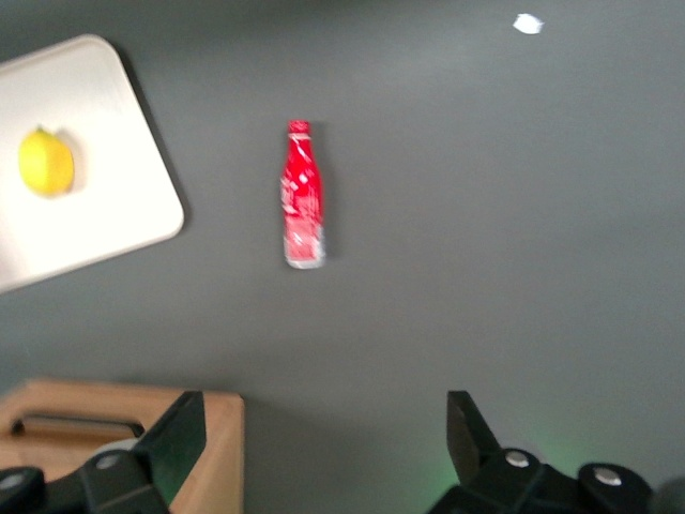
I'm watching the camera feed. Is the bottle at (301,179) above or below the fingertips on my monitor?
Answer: above
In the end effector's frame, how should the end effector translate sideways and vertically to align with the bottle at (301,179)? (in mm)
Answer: left by 52mm; up by 105mm
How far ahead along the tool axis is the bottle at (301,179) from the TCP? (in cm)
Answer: approx. 39.4cm
